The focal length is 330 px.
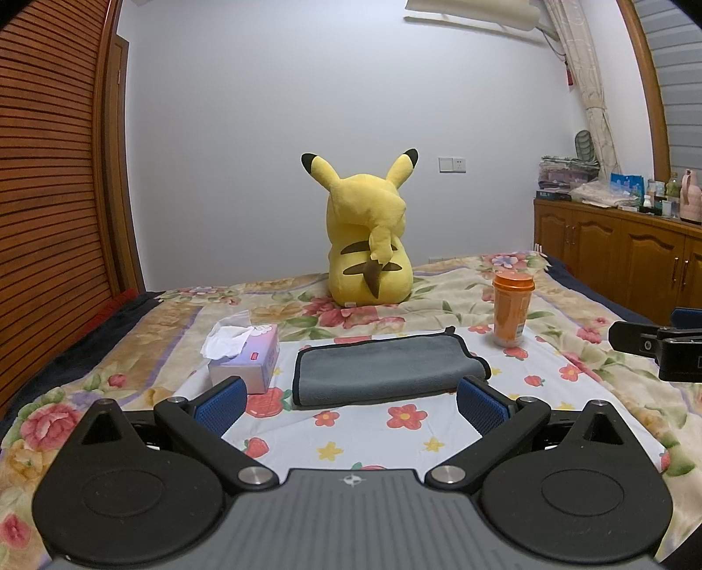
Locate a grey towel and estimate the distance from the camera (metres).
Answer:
(377, 368), 0.528 metres

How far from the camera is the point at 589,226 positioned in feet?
4.528

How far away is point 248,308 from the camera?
944mm

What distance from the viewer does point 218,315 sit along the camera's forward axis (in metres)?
0.876

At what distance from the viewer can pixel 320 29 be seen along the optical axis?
142.1 centimetres

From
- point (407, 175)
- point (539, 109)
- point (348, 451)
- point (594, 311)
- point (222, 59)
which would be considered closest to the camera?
point (348, 451)

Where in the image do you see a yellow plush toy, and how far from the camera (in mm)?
(368, 246), 860 mm

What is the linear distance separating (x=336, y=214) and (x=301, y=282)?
358 millimetres

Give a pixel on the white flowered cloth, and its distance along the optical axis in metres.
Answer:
[359, 438], 0.389 metres

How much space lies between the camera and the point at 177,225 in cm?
173.4

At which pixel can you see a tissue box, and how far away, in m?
[245,355], 0.495 m

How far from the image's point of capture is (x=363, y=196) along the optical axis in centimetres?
79.9

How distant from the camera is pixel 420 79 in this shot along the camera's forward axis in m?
1.588

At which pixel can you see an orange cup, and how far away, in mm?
(510, 309), 556 mm

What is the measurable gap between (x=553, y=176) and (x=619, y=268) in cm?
77.6

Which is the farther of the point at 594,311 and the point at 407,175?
the point at 407,175

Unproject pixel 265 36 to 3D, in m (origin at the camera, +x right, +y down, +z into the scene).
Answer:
(-0.529, -1.588, 1.396)

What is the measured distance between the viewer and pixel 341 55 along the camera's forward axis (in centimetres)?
149.9

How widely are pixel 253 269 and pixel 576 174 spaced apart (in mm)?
2039

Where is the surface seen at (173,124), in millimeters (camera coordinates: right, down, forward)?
(-1089, -1076, 1517)

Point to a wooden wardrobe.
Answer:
(48,197)

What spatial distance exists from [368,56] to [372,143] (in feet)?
1.883

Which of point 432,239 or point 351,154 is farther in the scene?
point 432,239
